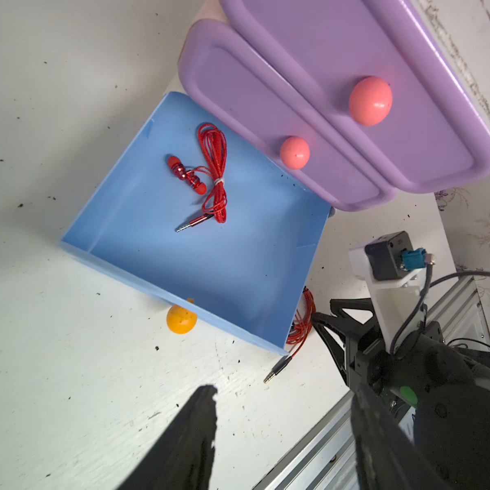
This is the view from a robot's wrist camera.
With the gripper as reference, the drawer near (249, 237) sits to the left.
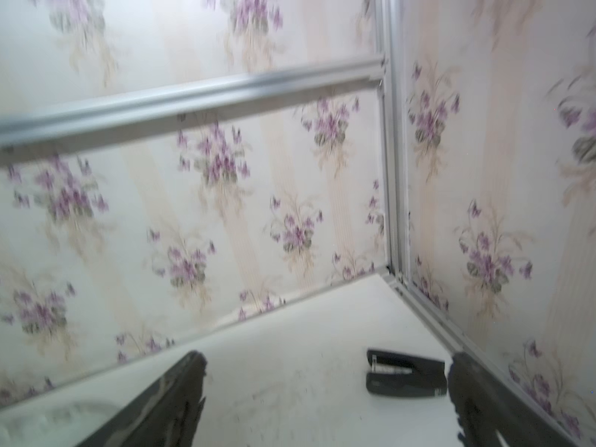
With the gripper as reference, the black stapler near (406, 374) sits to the right.
